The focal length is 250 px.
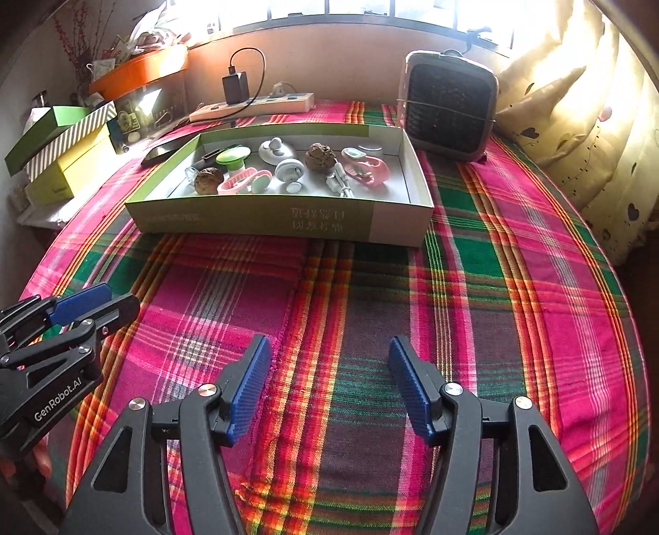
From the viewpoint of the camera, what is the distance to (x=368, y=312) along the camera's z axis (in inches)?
5.44

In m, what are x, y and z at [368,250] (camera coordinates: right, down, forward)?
(0.027, -0.017, 0.167)

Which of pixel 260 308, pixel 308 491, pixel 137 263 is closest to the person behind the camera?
pixel 308 491

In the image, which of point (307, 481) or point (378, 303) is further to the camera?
point (378, 303)

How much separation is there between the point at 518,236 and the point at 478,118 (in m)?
0.14

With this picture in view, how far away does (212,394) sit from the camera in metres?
0.07

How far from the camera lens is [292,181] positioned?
20.9cm

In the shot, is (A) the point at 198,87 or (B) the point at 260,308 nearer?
(B) the point at 260,308

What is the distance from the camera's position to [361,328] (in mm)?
132

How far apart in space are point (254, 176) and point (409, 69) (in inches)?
8.37

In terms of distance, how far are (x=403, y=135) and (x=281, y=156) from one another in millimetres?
126

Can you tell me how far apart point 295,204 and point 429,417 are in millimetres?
132

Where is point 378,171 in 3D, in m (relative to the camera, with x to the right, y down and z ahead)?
(0.043, -0.089, 0.200)

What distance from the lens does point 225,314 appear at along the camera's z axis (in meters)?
0.14

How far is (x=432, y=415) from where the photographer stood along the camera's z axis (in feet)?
0.22

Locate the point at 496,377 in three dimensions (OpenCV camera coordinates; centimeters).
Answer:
(9.3, 5.6, 10.9)

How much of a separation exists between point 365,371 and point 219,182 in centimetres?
19.3

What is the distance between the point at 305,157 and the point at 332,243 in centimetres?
10.1

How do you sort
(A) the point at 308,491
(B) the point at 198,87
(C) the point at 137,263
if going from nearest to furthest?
1. (A) the point at 308,491
2. (C) the point at 137,263
3. (B) the point at 198,87

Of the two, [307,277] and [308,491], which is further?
[307,277]

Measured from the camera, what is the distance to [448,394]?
7.1 cm

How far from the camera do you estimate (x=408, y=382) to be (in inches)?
3.40

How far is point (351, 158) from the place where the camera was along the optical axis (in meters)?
0.21
